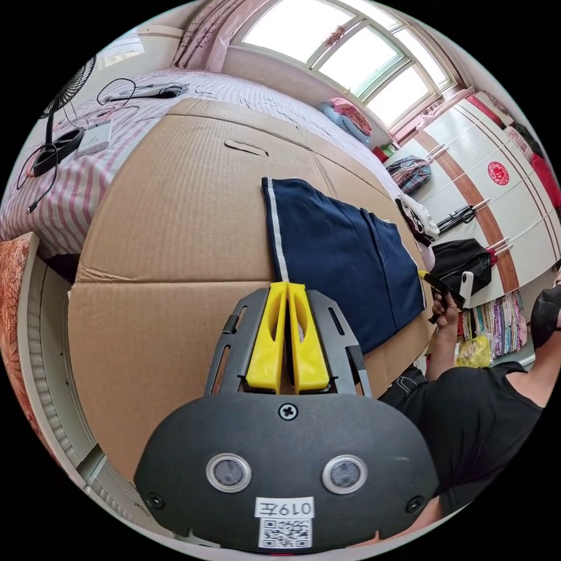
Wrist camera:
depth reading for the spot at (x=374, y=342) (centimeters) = 46.6
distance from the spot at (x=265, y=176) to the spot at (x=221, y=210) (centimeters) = 25.1
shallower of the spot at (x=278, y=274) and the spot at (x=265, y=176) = spot at (x=278, y=274)
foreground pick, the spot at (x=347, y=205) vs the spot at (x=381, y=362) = spot at (x=381, y=362)
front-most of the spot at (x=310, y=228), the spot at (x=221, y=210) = spot at (x=221, y=210)
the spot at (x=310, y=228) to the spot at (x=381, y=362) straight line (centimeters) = 52.7
